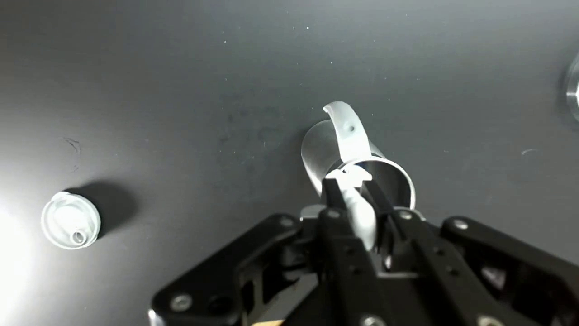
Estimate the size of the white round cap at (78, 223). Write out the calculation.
Real size ≈ 9.2 cm
Edges: (41, 214), (99, 229)
Size in pixels = √((99 − 41)² + (229 − 214)²) = 60 px
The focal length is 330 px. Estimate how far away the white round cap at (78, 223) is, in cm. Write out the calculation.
Distance from the camera = focal length × real size / size in pixels = 330 × 9.2 / 60 = 50.6 cm
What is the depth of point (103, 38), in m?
0.471
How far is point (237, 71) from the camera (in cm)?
49.1
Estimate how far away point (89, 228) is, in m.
0.524
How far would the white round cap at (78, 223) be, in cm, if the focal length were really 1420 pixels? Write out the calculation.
Distance from the camera = focal length × real size / size in pixels = 1420 × 9.2 / 60 = 217.7 cm
